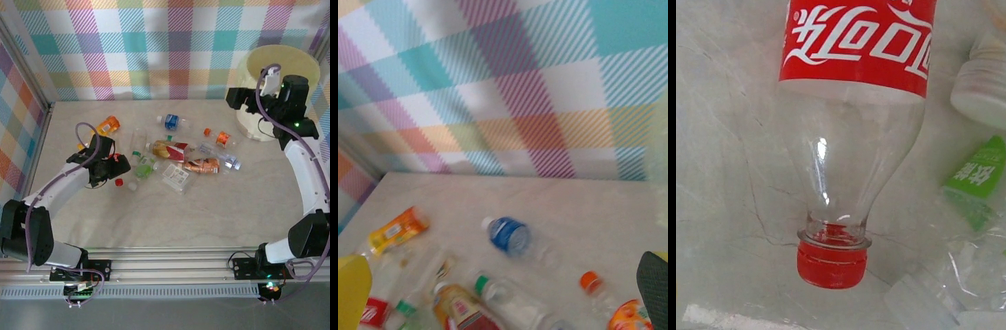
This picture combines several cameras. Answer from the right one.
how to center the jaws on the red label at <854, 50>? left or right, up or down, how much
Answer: 0.4 centimetres to the right / 5.1 centimetres up
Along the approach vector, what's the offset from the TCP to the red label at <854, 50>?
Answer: Around 5.1 centimetres
